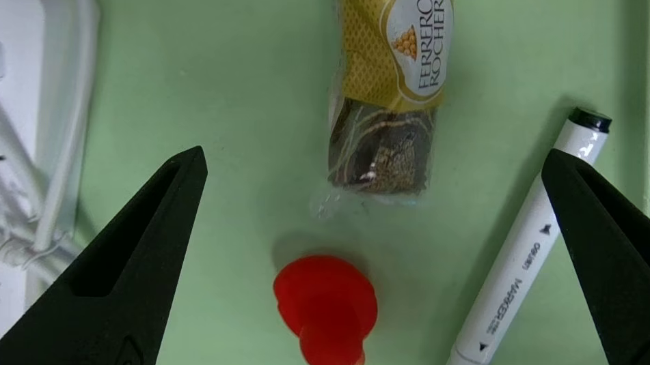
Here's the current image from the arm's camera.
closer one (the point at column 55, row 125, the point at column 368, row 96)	The point at column 368, row 96
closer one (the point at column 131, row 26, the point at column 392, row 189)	The point at column 392, row 189
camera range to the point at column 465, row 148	0.18 m
